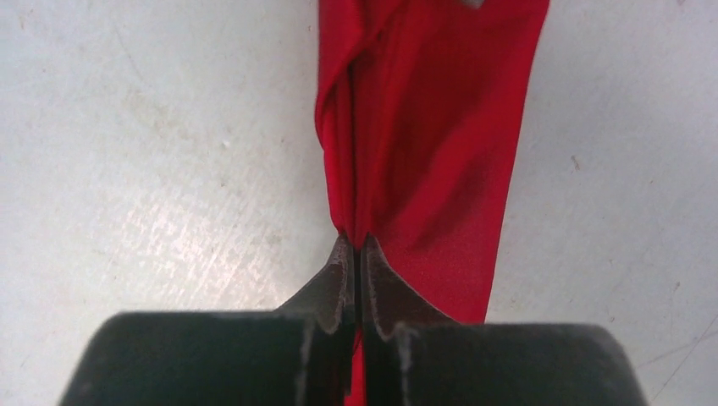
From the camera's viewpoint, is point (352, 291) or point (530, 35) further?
point (530, 35)

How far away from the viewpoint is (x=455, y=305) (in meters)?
0.164

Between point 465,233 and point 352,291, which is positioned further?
point 465,233

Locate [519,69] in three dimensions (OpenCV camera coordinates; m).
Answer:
(0.062, -0.053, 0.144)

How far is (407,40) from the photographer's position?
5.36 inches

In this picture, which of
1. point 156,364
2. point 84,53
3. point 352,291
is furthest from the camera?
point 84,53

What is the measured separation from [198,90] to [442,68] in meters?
0.093

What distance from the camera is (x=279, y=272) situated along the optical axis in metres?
0.153

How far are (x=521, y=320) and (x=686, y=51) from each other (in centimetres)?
13.7

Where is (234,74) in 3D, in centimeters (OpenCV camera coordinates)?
(-4.7, -4.8, 13.4)

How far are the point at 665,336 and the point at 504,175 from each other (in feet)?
0.428

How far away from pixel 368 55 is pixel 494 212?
8.4 centimetres

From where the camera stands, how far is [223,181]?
142mm

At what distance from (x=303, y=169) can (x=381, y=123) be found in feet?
0.117

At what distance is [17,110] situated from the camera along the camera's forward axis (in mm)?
128

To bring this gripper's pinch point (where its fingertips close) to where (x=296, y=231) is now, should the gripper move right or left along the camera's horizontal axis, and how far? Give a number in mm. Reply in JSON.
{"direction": "left", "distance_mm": 25}

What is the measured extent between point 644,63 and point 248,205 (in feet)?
0.578

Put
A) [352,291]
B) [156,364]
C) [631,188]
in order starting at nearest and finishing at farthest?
[156,364] < [352,291] < [631,188]

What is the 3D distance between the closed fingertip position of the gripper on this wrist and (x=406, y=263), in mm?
24

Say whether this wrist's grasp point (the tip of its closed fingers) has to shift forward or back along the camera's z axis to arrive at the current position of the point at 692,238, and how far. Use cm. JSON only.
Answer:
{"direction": "forward", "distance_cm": 2.7}

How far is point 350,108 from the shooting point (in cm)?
13.9

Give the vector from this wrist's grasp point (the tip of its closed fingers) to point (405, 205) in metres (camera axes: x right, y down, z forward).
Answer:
(0.020, -0.016, 0.002)

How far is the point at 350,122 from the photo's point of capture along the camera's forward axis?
140 mm

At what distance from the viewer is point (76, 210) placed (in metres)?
0.138

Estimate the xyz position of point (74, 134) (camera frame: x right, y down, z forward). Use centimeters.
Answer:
(-10.5, -2.5, 13.2)

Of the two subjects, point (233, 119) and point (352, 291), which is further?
point (233, 119)

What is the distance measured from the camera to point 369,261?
11.4 centimetres
